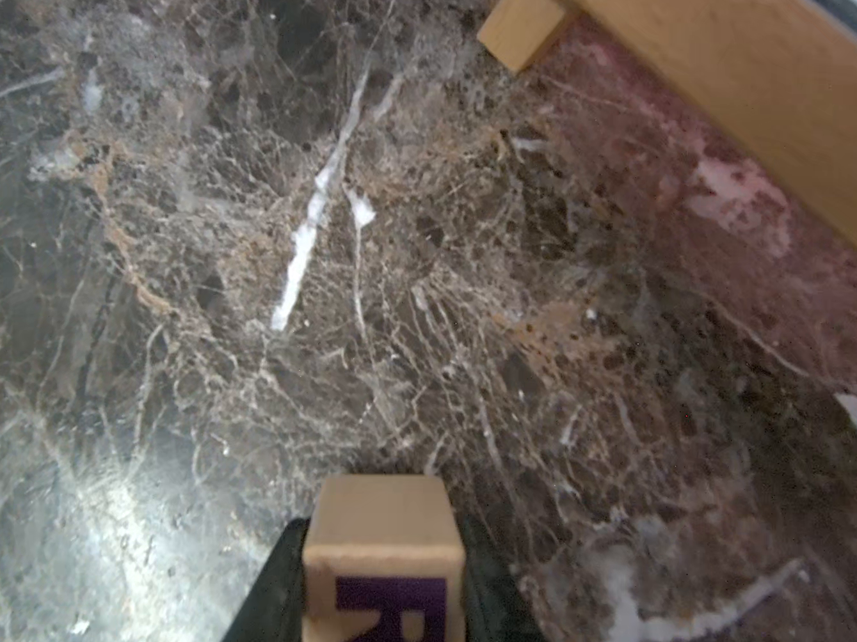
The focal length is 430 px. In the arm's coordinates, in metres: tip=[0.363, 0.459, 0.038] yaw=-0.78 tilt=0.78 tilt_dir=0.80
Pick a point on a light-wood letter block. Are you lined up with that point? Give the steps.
Light-wood letter block: pixel (383, 571)
Going straight down, the gripper lands at: (379, 539)
Offset right in the image ≈ 0.001 m
Offset up in the image ≈ -0.001 m
Image right, in the arm's axes = (cos(yaw), sin(yaw)) = (cos(-0.78), sin(-0.78)) = (0.711, -0.703)
Image up, in the arm's axes = (-sin(yaw), cos(yaw)) = (0.703, 0.711)
Move = offset right · image right + offset up · image up = 0.001 · (0.711, -0.703) + (-0.001) · (0.703, 0.711) = (0.000, -0.001) m
New position = tip + move = (0.363, 0.459) + (0.000, -0.001) = (0.363, 0.458) m
Distance to move = √(0.000² + (-0.001)²) = 0.001 m
Lined up (within 0.02 m)? 0.001 < 0.02, so yes
